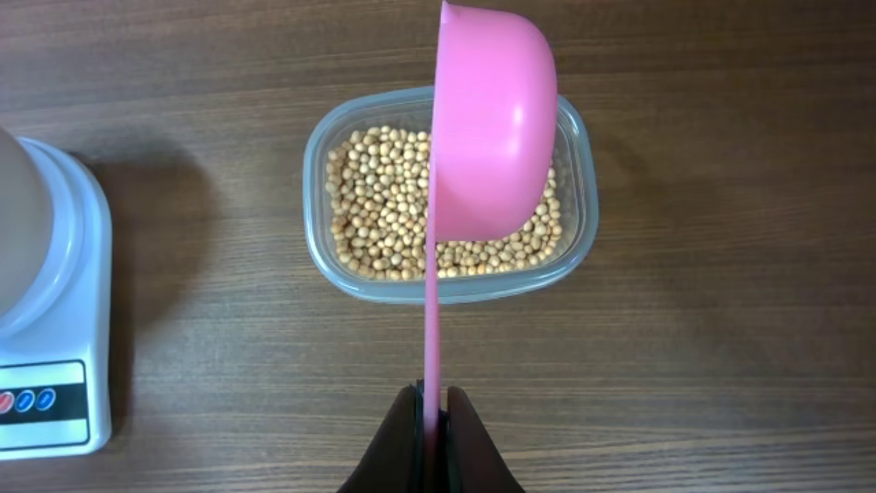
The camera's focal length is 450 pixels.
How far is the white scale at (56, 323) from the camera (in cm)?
30.4
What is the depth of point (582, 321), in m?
0.300
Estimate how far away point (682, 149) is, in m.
0.316
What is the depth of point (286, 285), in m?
0.313
